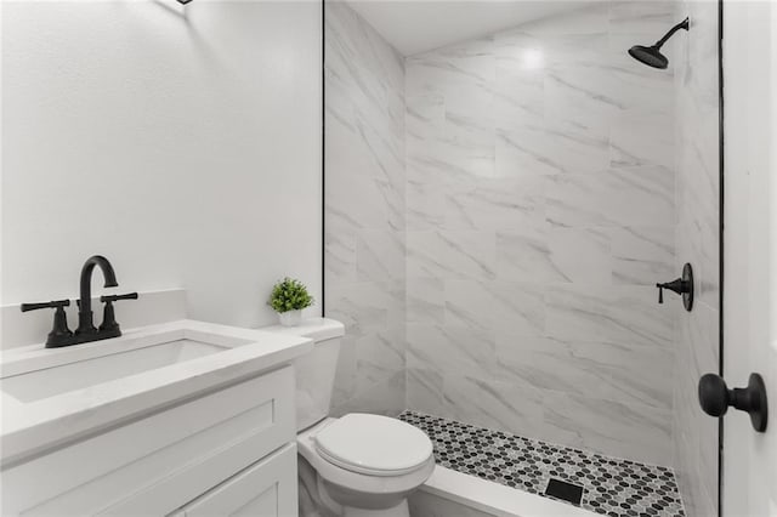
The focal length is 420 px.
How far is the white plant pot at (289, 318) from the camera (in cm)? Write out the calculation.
Edges: (279, 320), (302, 317)
Real span ≈ 9.7 cm
Span in the image = √((302 − 279)² + (320 − 317)²) = 23 px
Distance from the camera = focal length × real span / span in the image = 420 × 9.7 / 23 = 177.1 cm
